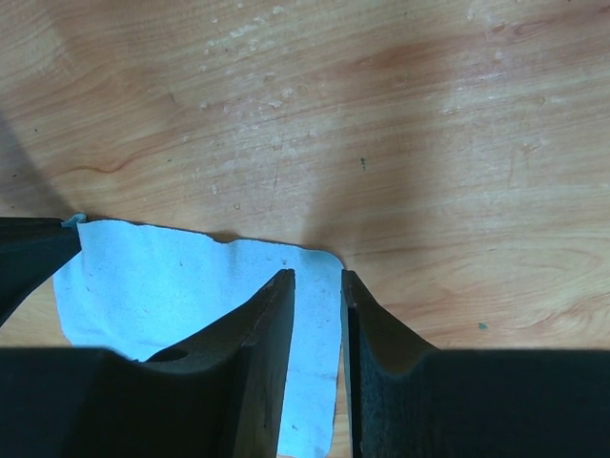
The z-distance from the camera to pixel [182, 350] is 78 mm.
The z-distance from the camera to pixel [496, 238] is 140 mm.
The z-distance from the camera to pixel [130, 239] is 178 mm.
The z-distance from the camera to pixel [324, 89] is 131 mm.
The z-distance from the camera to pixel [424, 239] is 147 mm.
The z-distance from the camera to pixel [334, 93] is 130 mm.
